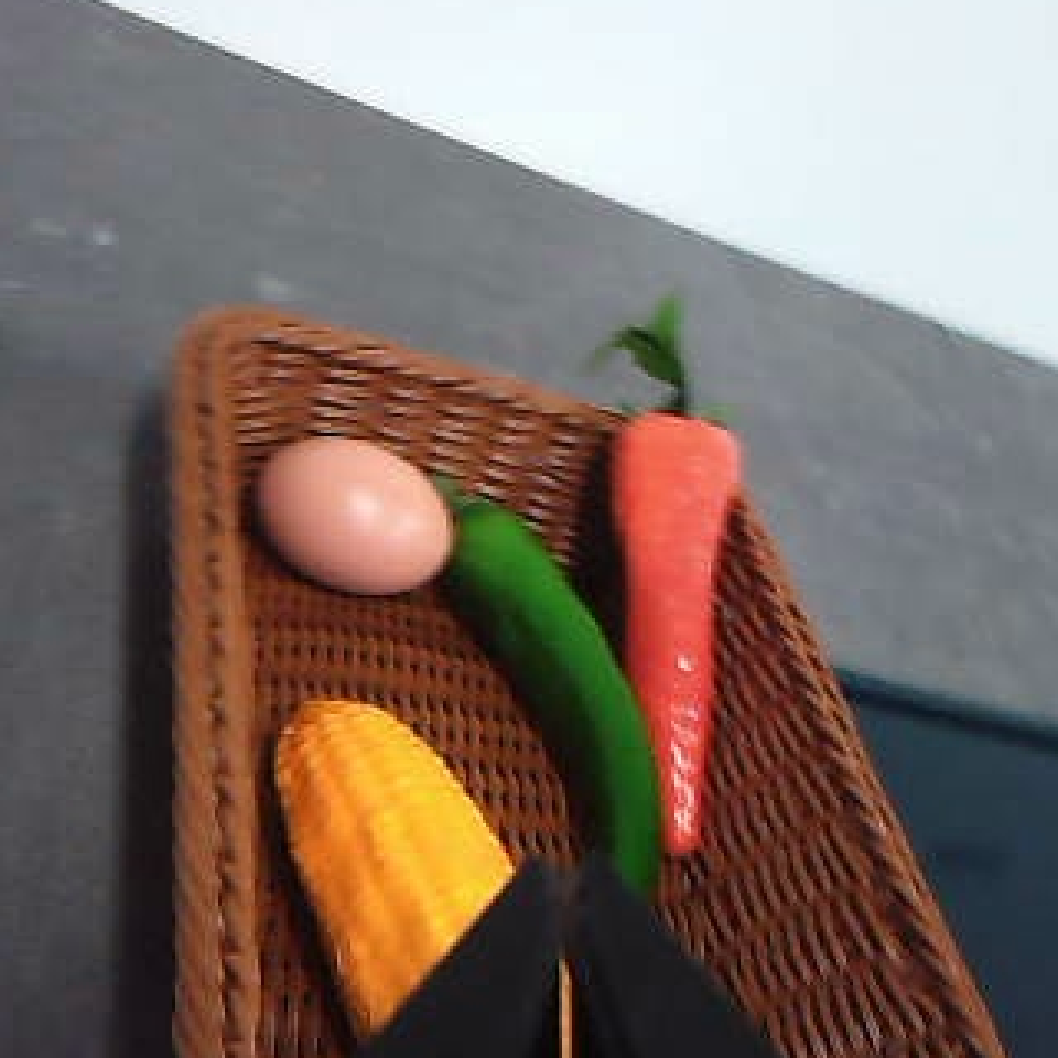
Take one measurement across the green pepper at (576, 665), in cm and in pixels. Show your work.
Real span ≈ 3.1 cm
Endpoints: (519, 698), (609, 647)
Span in pixels = √((609 - 519)² + (698 - 647)²) = 103 px
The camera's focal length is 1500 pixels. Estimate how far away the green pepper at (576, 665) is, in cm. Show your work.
Distance from the camera = focal length × real span / span in pixels = 1500 × 3.1 / 103 = 45.1 cm
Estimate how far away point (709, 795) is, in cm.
44.1
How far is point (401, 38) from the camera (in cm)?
74.3
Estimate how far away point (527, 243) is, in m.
0.72
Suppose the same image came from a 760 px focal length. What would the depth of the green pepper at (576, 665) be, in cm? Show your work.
Distance from the camera = focal length × real span / span in pixels = 760 × 3.1 / 103 = 22.9 cm
